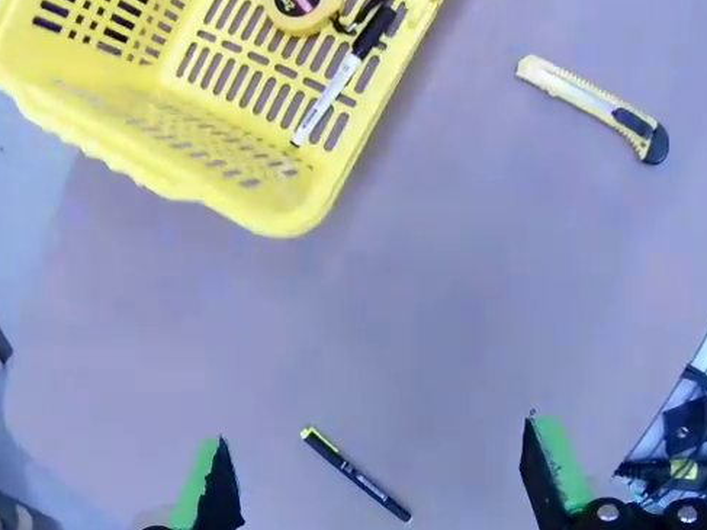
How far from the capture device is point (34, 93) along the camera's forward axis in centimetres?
25.7

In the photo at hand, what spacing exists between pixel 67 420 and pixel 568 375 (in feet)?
1.677

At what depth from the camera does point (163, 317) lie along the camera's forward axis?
0.465 meters

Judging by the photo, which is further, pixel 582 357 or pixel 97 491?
pixel 97 491

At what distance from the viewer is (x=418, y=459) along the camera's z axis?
44.7 cm

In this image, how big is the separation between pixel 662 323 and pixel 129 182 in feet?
1.629

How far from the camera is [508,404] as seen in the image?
430 mm

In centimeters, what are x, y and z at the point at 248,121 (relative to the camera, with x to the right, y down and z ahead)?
(-8.7, -12.1, 42.5)

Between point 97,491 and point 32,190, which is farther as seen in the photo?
point 32,190

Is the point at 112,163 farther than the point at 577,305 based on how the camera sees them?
No

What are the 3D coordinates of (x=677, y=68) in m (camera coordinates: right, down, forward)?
(0.282, -0.172, 0.375)

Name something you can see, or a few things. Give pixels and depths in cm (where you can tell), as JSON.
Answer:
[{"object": "white marker", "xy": [344, 71], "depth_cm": 39.9}, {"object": "basket", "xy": [142, 118]}]

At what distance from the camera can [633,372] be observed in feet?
1.351

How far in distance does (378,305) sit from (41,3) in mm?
350

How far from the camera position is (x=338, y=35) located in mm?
405

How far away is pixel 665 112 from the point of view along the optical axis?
15.06 inches

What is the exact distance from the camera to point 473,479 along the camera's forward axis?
17.42 inches

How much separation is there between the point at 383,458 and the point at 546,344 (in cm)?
17.5
